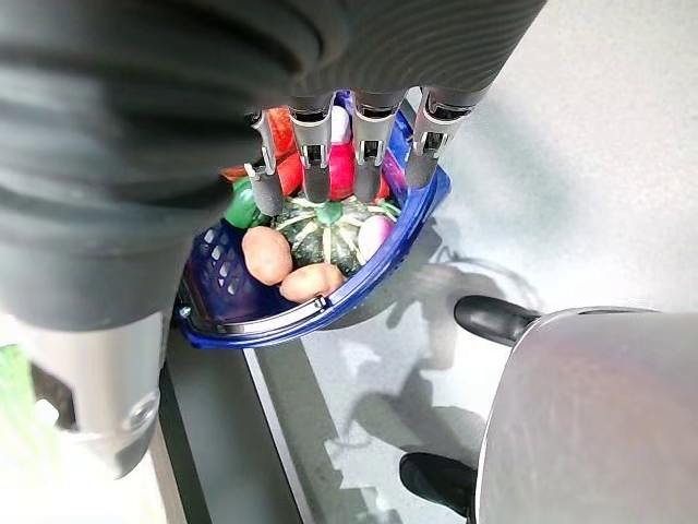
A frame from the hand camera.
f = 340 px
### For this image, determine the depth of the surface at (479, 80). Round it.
It's about 9 centimeters away.

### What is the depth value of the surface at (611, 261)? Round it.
Looks like 60 centimeters.

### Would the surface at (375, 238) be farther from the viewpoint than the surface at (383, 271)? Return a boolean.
True

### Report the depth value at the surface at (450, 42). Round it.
It's 7 centimeters away.

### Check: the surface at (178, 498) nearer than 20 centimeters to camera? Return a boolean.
False

